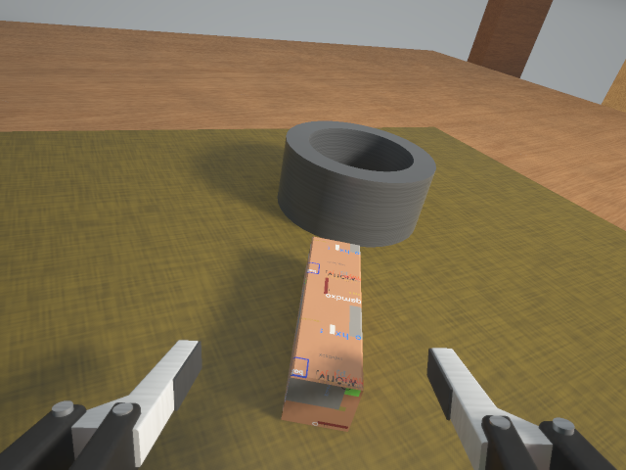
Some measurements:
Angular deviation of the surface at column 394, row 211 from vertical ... 0 degrees
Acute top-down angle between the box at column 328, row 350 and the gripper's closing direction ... 87 degrees
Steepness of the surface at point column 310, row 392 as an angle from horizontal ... 90 degrees
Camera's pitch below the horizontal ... 32 degrees
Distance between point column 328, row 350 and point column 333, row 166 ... 0.131 metres
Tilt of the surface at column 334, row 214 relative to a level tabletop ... 90 degrees
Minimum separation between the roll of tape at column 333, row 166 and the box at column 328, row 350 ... 0.040 metres
